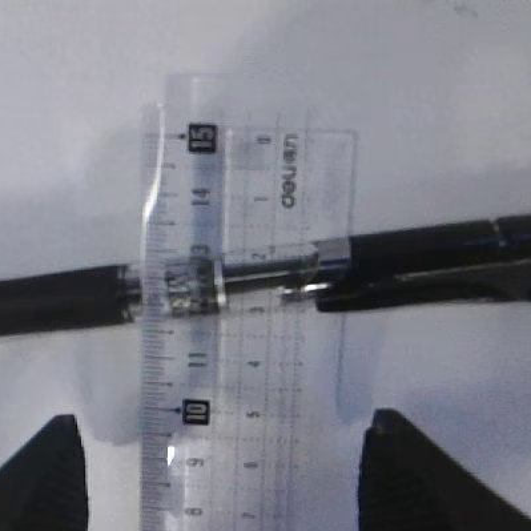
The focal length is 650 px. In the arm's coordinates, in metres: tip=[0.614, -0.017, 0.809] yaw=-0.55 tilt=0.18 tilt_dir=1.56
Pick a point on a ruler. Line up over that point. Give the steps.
Ruler: at (230, 398)
Going straight down, the gripper lands at: (223, 402)
Error right in the picture ~ 0.002 m
Error up in the picture ~ 0.001 m
Picture right, in the arm's axes = (cos(yaw), sin(yaw)) = (cos(-0.55), sin(-0.55)) = (0.853, -0.523)
Picture up, in the arm's axes = (-sin(yaw), cos(yaw)) = (0.523, 0.853)
Move = error right * picture right + error up * picture up = 0.002 * (0.853, -0.523) + 0.001 * (0.523, 0.853) = (0.002, 0.000) m
Goal = tip + move = (0.614, -0.017) + (0.002, 0.000) = (0.616, -0.017) m
Length of the move = sqrt(0.002**2 + 0.000**2) = 0.002 m
Already lined up (within 0.02 m)? 0.002 < 0.02, so yes
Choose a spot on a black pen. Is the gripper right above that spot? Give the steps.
Black pen: at (236, 282)
Going straight down, the gripper lands at: (223, 402)
Error right in the picture ~ 0.002 m
Error up in the picture ~ 0.027 m
Picture right, in the arm's axes = (cos(yaw), sin(yaw)) = (cos(-0.55), sin(-0.55)) = (0.853, -0.523)
Picture up, in the arm's axes = (-sin(yaw), cos(yaw)) = (0.523, 0.853)
Move = error right * picture right + error up * picture up = 0.002 * (0.853, -0.523) + 0.027 * (0.523, 0.853) = (0.016, 0.022) m
Goal = tip + move = (0.614, -0.017) + (0.016, 0.022) = (0.630, 0.005) m
Length of the move = sqrt(0.016**2 + 0.022**2) = 0.027 m
Lined up (within 0.02 m)? 0.027 >= 0.02, so no
